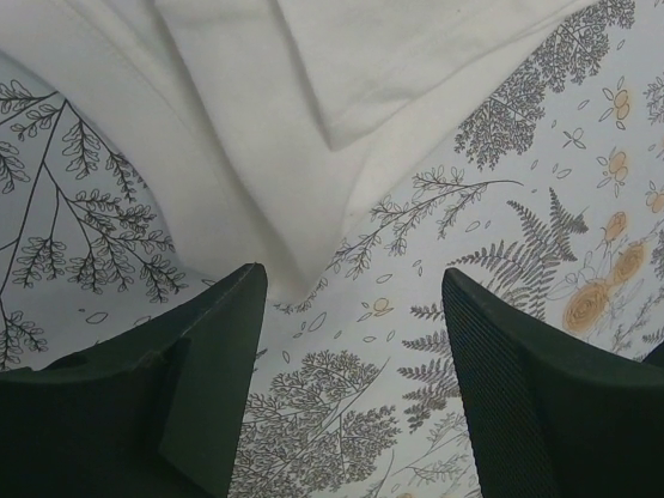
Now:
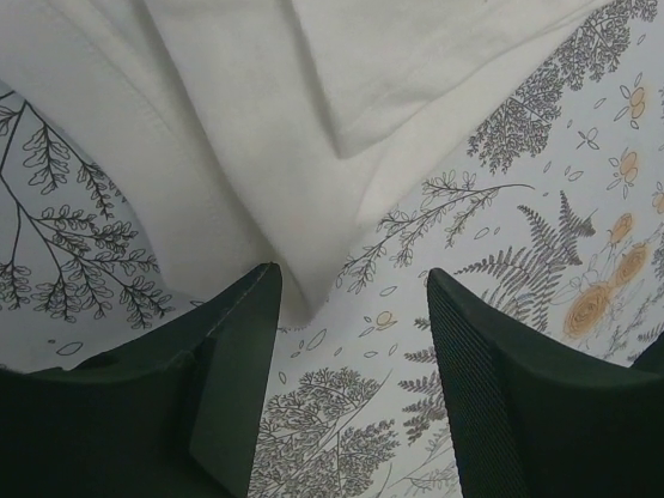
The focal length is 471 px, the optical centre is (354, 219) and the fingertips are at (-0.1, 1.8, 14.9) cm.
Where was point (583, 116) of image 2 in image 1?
[567, 117]
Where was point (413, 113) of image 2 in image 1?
[396, 109]
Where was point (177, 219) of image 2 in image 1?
[190, 204]
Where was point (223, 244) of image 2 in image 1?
[230, 226]
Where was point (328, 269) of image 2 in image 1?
[323, 253]
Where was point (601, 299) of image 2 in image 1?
[599, 297]
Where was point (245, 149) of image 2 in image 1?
[247, 141]
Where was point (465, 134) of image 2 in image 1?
[451, 132]
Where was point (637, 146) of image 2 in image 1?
[625, 146]
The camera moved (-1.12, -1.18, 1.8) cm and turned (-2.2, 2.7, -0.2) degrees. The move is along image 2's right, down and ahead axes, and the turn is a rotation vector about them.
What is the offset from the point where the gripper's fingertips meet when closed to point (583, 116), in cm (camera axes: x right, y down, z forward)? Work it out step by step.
Same point in image 1: (567, 117)
Lens distortion: small
Without the rotation = (567, 117) rotated by (2.2, -2.7, 0.2) degrees = (543, 101)
Disparity in x = 543 − 583 = -40 px
Pixels from centre = 543 − 354 = 189 px
Depth = (focal length × move right − pixels from centre × move ahead) ÷ disparity = (471 × (-1.12) − 189 × 1.8) ÷ (-40) = (-527.52 − 340.2) ÷ (-40) = -867.72 ÷ (-40) = 21.7 cm
Right of the camera ≈ 10.7 cm
Down from the camera ≈ -4.8 cm
From the fingertips = (right, down, depth) − fingertips = (10.7, -4.8, 21.7) − (-0.1, 1.8, 14.9) = (10.8, -6.6, 6.8) cm
Between the fingers? no
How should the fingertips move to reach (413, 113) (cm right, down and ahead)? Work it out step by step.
Same point in image 1: (396, 109)
Lens distortion: small
Without the rotation = (396, 109) rotated by (2.2, -2.7, 0.2) degrees = (374, 90)
Disparity in x = 374 − 413 = -39 px
Pixels from centre = 374 − 354 = 20 px
Depth = (focal length × move right − pixels from centre × move ahead) ÷ disparity = (471 × (-1.12) − 20 × 1.8) ÷ (-39) = (-527.52 − 36) ÷ (-39) = -563.52 ÷ (-39) = 14.4 cm
Right of the camera = (x − centre x) × depth ÷ focal length = (413 − 354) × 14.4 ÷ 471 = 1.8 cm
Down from the camera = (y − centre y) × depth ÷ focal length = (113 − 219) × 14.4 ÷ 471 = -3.2 cm
From the fingertips = (right, down, depth) − fingertips = (1.8, -3.2, 14.4) − (-0.1, 1.8, 14.9) = (1.9, -5.0, -0.5) cm
Between the fingers? no
